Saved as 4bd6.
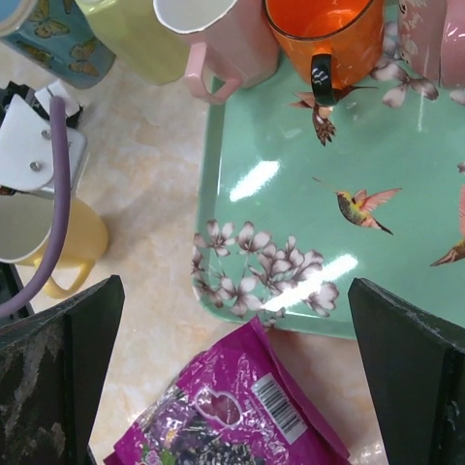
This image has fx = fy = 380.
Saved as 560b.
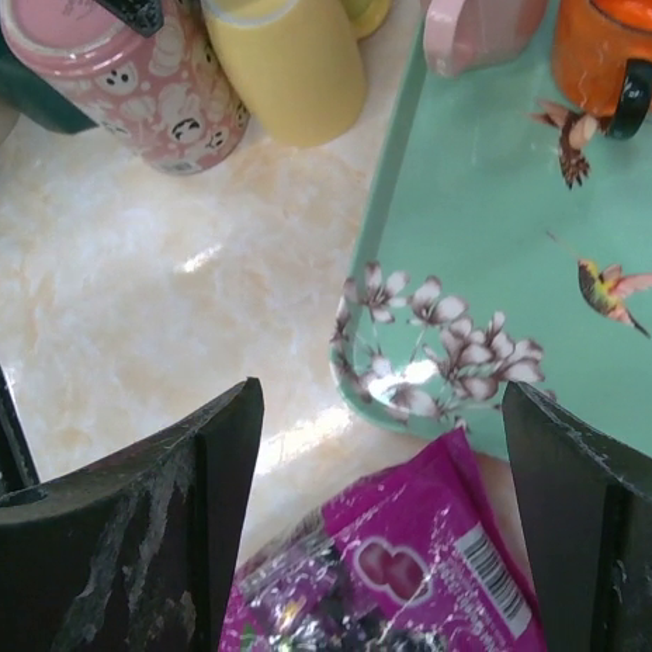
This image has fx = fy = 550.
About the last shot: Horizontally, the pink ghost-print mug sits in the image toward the left.
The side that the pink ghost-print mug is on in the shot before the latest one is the right.
